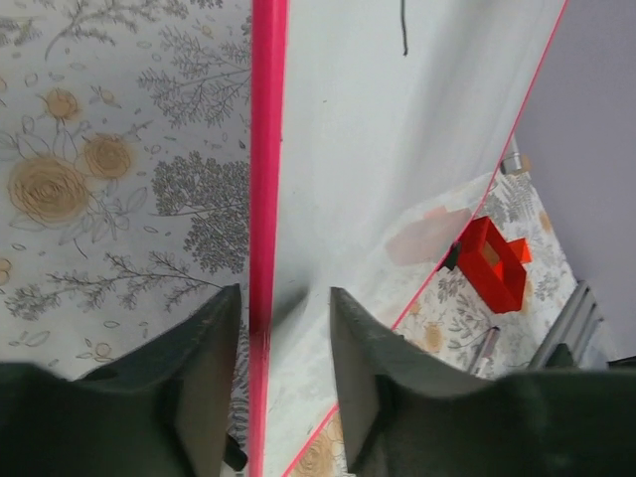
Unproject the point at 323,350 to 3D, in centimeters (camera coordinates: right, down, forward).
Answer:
(0.2, 5.4, 20.4)

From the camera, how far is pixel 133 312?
23.7 centimetres

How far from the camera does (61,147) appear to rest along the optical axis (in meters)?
0.236

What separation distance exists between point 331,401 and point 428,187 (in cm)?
14.8

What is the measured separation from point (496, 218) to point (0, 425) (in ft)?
2.102

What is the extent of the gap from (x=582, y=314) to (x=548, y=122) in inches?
12.68

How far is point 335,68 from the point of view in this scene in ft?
0.340

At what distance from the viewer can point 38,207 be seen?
0.718ft

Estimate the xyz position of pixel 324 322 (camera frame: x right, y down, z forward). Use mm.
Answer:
(2, 36, 185)

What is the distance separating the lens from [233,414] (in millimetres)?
262

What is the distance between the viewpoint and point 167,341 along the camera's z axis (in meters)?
0.091

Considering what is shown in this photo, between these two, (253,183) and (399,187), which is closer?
(253,183)

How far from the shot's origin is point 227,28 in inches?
14.07

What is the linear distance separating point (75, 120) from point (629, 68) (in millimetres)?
749

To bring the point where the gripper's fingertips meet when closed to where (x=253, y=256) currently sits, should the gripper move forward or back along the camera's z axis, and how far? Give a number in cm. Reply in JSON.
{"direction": "back", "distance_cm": 3.4}

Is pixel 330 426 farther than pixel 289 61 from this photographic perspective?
Yes

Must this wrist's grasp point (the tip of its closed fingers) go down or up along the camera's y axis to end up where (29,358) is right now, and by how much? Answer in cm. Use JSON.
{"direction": "down", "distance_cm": 3.8}

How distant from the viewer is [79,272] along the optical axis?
223 mm

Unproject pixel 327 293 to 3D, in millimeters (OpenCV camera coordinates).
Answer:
(3, 22, 170)

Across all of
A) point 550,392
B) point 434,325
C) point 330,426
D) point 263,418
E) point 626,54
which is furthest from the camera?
point 626,54

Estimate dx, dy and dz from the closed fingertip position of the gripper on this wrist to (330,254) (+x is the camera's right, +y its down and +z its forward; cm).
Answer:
(1.7, -1.5, 0.4)

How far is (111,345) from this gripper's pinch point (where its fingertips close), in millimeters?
131

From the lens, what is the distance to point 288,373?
0.172m

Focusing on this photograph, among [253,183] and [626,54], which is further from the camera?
[626,54]

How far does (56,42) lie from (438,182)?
0.246 m

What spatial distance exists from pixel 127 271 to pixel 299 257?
0.503 feet

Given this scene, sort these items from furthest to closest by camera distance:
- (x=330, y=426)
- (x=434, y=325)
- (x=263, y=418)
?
(x=434, y=325) → (x=330, y=426) → (x=263, y=418)
